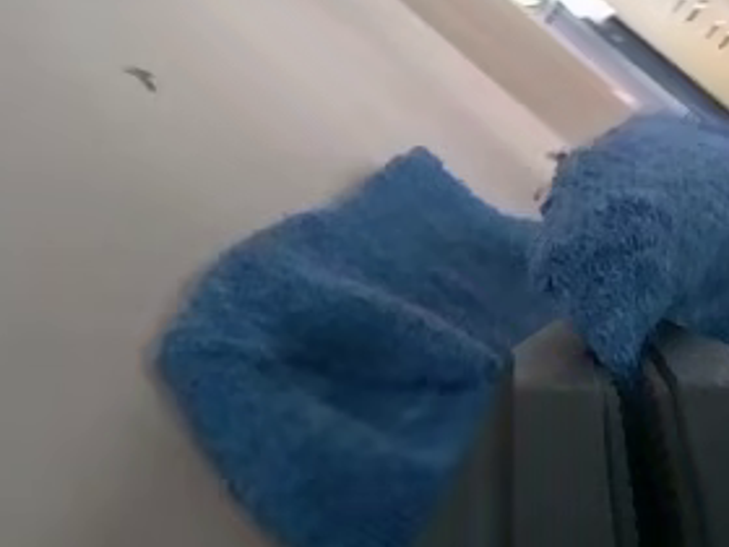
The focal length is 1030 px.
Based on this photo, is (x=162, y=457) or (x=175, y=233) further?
(x=175, y=233)

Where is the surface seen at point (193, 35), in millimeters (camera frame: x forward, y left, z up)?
(237, 37, 53)

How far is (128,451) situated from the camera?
114 mm

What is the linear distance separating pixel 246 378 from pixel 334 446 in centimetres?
1.4

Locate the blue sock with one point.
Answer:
(462,321)

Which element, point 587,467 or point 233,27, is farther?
point 233,27

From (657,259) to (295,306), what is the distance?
0.241 ft

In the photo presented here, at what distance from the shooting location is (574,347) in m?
0.08

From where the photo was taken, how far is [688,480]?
66mm

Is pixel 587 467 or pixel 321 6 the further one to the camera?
pixel 321 6

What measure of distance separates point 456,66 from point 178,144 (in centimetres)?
24.1

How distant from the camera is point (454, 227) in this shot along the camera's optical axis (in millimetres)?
216

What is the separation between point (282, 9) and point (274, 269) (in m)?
0.16

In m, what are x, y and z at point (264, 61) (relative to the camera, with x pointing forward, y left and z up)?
(0.250, 0.023, 0.050)

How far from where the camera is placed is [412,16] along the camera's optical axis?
1.428ft

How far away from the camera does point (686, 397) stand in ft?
0.24

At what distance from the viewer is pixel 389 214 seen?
20.8 centimetres

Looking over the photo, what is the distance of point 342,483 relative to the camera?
0.12 meters
